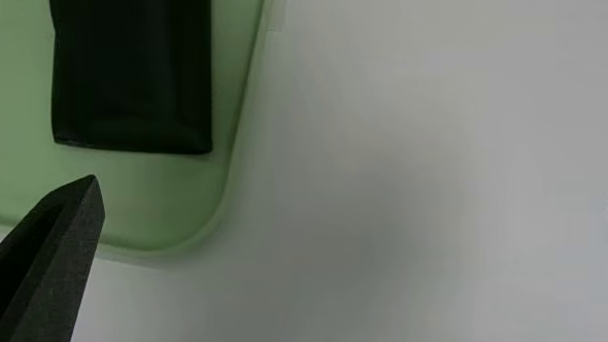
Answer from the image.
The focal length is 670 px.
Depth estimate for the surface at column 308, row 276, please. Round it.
Its depth is about 11 in.
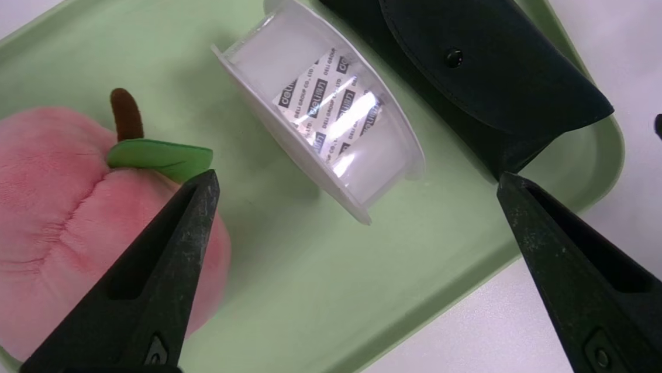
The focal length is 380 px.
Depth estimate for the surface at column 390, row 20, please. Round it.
Its depth is about 8 in.
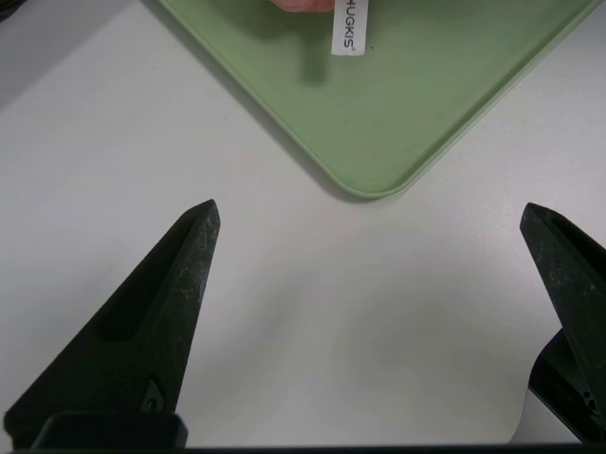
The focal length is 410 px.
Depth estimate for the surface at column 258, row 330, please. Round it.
Its depth is about 10 in.
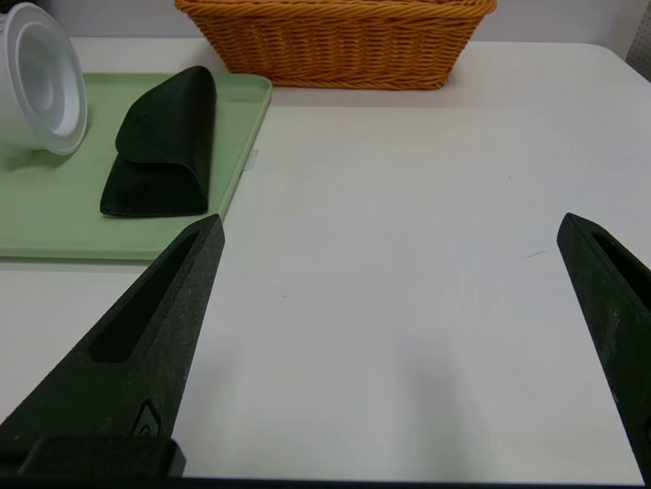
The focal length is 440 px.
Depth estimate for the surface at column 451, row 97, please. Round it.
Its depth is about 17 in.
